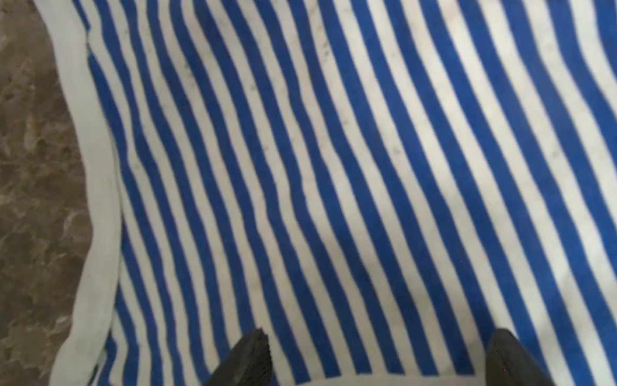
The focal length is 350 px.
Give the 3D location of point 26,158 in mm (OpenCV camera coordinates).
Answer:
(-101, -14, 152)

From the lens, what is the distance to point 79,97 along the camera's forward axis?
0.460 ft

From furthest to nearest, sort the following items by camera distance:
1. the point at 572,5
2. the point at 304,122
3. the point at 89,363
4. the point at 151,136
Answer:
the point at 89,363 > the point at 151,136 > the point at 304,122 > the point at 572,5

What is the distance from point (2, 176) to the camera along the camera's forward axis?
158mm

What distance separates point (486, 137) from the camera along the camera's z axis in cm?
8.9

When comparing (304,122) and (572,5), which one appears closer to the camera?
(572,5)

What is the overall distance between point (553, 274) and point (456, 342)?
0.032 metres

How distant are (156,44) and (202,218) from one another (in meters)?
0.057

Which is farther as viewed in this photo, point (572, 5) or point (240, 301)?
point (240, 301)

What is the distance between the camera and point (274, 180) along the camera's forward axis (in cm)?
11.5

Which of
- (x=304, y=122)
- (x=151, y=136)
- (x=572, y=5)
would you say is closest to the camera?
(x=572, y=5)

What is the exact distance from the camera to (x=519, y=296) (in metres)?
0.092

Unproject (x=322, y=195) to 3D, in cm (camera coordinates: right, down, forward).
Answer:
(0.5, 0.0, 11.0)

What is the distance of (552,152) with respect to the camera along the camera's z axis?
0.083 meters

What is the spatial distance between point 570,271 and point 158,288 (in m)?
0.129

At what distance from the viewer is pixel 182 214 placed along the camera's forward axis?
0.426ft

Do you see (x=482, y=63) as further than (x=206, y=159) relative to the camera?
No

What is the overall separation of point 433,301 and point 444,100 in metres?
0.054

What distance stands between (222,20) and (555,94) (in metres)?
0.102

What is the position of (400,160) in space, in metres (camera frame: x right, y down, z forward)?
(0.027, -0.009, 0.099)

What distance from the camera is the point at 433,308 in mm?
101

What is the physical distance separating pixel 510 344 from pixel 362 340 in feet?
0.142

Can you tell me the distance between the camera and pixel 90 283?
14.7 centimetres
